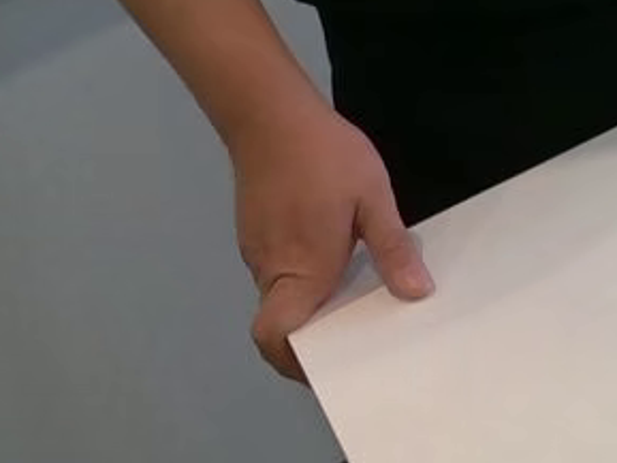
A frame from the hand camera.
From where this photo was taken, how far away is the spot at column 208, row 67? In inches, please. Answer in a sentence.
Looking through the camera, the spot at column 208, row 67 is about 17.3 in away.
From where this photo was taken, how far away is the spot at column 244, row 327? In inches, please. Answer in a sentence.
Looking through the camera, the spot at column 244, row 327 is about 59.3 in away.
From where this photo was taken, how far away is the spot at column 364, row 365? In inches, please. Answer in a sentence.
Looking through the camera, the spot at column 364, row 365 is about 14.9 in away.
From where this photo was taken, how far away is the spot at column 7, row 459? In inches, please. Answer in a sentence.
Looking through the camera, the spot at column 7, row 459 is about 58.0 in away.
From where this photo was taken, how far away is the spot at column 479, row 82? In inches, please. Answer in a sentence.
Looking through the camera, the spot at column 479, row 82 is about 21.1 in away.
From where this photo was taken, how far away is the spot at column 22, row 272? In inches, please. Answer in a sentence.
Looking through the camera, the spot at column 22, row 272 is about 53.6 in away.
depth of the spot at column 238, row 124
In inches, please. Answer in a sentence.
In camera coordinates, the spot at column 238, row 124 has a depth of 17.2 in.
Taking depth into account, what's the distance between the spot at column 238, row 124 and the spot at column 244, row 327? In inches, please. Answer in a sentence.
As the crow flies, the spot at column 238, row 124 to the spot at column 244, row 327 is 43.1 in.
